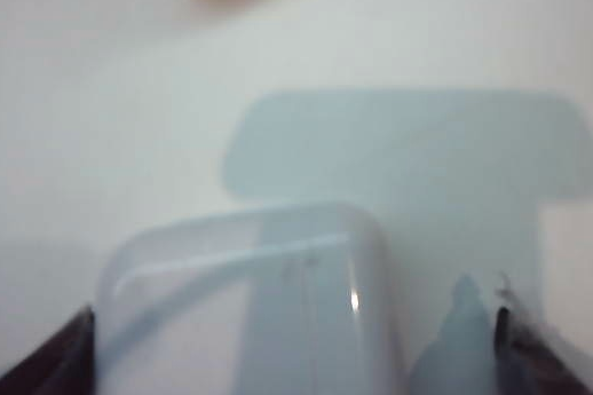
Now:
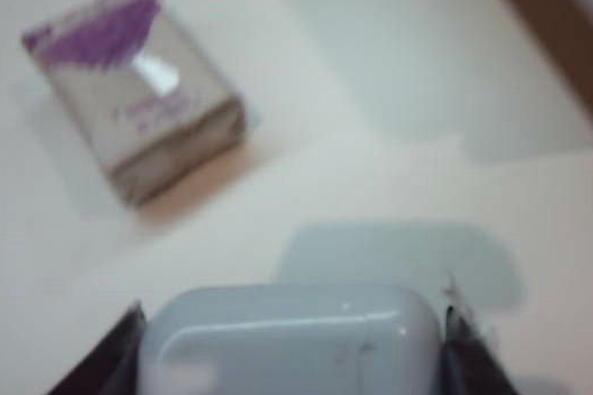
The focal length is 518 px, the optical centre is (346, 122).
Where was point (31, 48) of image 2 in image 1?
out of view
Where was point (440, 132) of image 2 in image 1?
out of view
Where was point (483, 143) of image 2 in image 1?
out of view
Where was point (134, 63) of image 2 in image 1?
out of view
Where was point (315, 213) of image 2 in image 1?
[457, 15]
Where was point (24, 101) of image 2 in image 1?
out of view
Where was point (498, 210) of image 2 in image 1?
out of view
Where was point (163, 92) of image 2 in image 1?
out of view
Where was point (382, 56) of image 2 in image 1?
out of view
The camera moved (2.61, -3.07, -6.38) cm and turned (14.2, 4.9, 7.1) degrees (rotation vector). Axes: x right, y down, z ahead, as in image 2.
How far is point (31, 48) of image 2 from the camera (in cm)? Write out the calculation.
In image 1: out of view, so can't triangulate
Estimated depth ≈ 19.2 cm
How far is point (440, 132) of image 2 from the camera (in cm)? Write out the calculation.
In image 1: out of view, so can't triangulate
Estimated depth ≈ 21.2 cm
